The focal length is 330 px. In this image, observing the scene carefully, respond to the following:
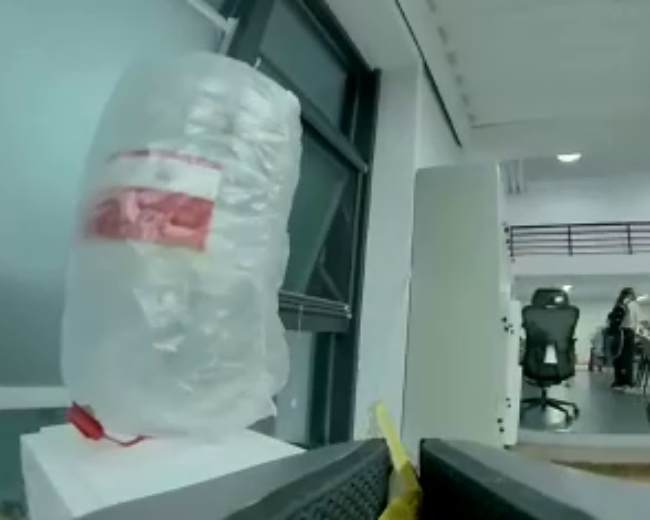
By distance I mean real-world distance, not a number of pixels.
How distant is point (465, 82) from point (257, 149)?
2659 mm

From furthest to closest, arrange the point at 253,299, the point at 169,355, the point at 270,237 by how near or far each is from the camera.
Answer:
the point at 270,237 → the point at 253,299 → the point at 169,355

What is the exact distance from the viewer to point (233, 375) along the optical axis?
1.133 ft

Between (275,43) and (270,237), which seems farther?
(275,43)

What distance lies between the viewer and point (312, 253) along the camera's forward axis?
5.810ft

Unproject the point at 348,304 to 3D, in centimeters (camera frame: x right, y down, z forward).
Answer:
(11.5, 22.7, 169.8)

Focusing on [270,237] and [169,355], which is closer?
[169,355]

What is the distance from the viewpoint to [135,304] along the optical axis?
301mm

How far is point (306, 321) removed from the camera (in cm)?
140.9

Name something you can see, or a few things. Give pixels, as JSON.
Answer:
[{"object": "packet", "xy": [396, 516]}]

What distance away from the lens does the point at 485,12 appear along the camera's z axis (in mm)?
1710

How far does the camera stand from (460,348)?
1.387 m

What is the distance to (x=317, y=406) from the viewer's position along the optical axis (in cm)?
170.5

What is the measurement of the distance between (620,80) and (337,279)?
106.39 inches

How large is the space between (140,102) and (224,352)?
300mm

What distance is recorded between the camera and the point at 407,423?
1430mm

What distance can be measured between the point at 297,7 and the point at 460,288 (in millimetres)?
1680

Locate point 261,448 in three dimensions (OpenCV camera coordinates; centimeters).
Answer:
(-9.5, 25.7, 42.8)
